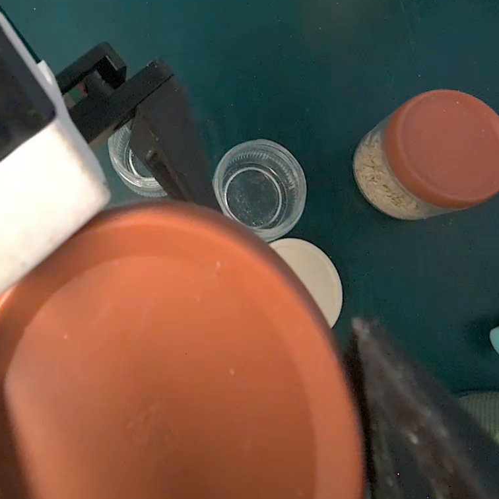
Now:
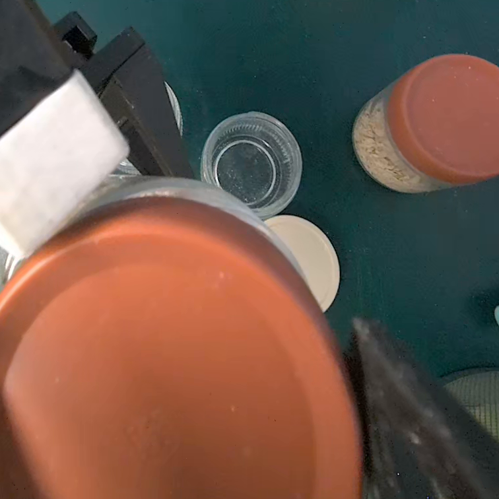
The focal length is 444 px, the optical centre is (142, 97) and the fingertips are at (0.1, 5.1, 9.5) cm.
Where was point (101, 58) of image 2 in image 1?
[129, 88]
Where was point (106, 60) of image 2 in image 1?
[134, 90]
